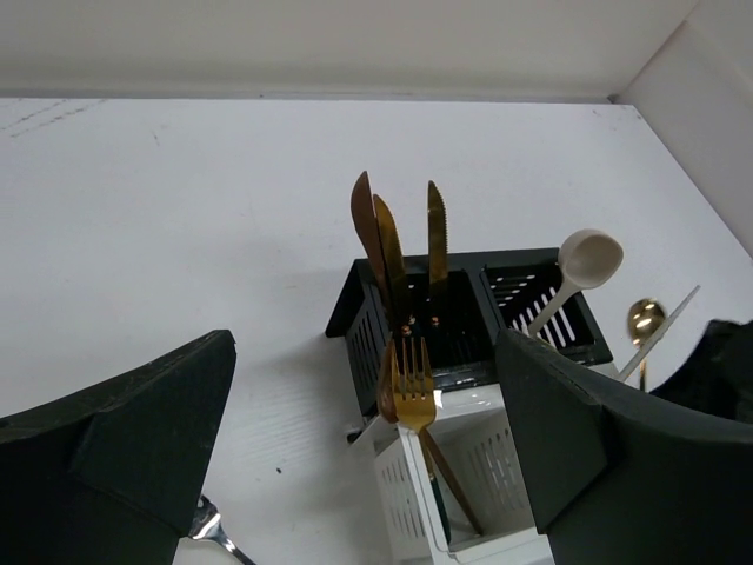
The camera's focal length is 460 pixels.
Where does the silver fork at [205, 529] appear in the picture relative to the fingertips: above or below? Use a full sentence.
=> In the picture, the silver fork at [205, 529] is below the fingertips.
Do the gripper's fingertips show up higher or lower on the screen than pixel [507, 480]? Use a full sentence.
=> In the photo, the gripper's fingertips appear higher than pixel [507, 480].
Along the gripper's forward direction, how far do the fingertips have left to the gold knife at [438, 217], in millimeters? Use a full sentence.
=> Along the gripper's pointing direction, the gold knife at [438, 217] lies ahead of the fingertips by 159 millimeters.
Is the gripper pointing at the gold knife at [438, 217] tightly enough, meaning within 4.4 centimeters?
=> no
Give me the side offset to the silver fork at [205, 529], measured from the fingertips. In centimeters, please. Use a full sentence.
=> The horizontal offset in the image from the tool tip to the silver fork at [205, 529] is 12.2 centimeters left.
